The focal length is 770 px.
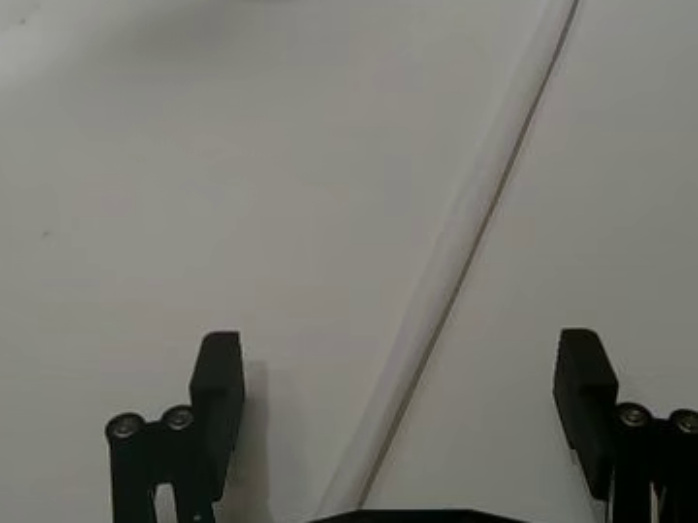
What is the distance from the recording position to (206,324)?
0.647 ft

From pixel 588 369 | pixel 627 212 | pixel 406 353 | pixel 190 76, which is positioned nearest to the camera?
pixel 588 369

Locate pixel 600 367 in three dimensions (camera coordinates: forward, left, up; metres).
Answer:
(0.162, -0.052, -0.022)

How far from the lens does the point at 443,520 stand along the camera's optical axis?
118 mm

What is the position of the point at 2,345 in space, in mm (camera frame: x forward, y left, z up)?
(194, 87, -21)

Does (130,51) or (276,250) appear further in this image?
(130,51)

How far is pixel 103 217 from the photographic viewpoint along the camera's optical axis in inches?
8.37

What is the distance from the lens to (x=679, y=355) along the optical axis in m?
0.20

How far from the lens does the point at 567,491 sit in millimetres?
179

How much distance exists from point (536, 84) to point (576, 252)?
62mm

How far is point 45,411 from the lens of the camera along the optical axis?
0.610 ft

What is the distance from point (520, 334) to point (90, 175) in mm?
128

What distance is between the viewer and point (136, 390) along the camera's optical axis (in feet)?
0.62

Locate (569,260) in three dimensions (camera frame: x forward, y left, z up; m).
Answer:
(0.209, -0.060, 0.001)

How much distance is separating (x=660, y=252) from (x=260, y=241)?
110mm

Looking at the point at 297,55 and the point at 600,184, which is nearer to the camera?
the point at 600,184

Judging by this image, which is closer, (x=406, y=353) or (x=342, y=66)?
(x=406, y=353)

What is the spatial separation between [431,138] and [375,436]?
9.2cm

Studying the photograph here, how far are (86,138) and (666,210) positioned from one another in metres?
0.17

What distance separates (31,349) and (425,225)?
0.11 metres

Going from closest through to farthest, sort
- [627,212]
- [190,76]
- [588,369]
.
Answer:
1. [588,369]
2. [627,212]
3. [190,76]

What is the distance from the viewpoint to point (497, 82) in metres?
0.24

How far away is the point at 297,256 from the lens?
0.21 metres
